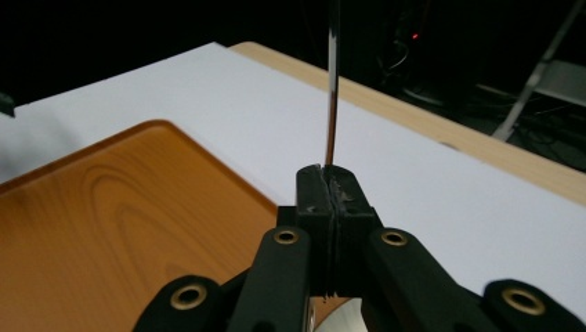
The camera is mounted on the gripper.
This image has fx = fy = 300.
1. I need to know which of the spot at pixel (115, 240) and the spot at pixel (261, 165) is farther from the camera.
Ranking the spot at pixel (115, 240) and the spot at pixel (261, 165) by depth, the farther comes out as the spot at pixel (261, 165).
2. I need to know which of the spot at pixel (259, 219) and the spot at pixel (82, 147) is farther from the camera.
Ranking the spot at pixel (259, 219) and the spot at pixel (82, 147) by depth, the farther comes out as the spot at pixel (82, 147).
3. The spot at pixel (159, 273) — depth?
The spot at pixel (159, 273) is at a depth of 280 millimeters.
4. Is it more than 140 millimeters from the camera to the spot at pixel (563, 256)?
yes
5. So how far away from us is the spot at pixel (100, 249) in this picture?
The depth of the spot at pixel (100, 249) is 299 millimeters.
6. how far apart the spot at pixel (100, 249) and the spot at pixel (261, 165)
The actual distance between the spot at pixel (100, 249) and the spot at pixel (261, 165) is close to 196 millimeters.
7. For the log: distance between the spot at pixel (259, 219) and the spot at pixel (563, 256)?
Taking depth into account, the spot at pixel (259, 219) and the spot at pixel (563, 256) are 300 millimeters apart.
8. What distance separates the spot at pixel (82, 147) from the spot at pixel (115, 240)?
A straight line from the spot at pixel (82, 147) to the spot at pixel (115, 240) would be 191 millimeters long.
